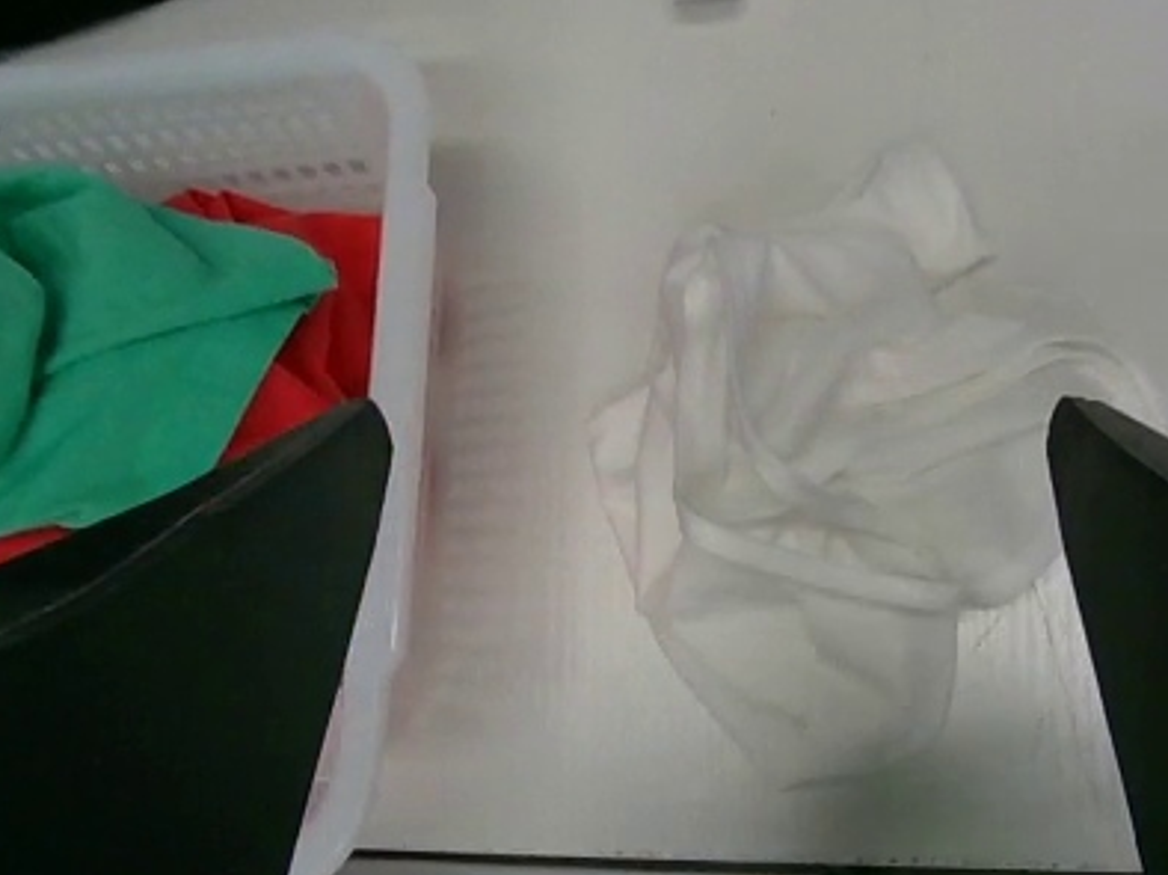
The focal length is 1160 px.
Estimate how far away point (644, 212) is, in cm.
45.5
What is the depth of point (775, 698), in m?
0.39
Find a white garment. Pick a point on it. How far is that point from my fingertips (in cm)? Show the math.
Where the fingertips would meet: pixel (713, 430), depth ≈ 14.9 cm
White garment: pixel (870, 428), depth ≈ 40.9 cm
Forward = object depth − fingertip depth = 40.9 − 14.9 = 26.0 cm
Right of the fingertips ≈ 5.3 cm
Down from the fingertips ≈ 3.0 cm
Total distance = √(forward² + right² + down²) = √(26.0² + 5.3² + 3.0²) = 26.7 cm
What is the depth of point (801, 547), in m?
0.39
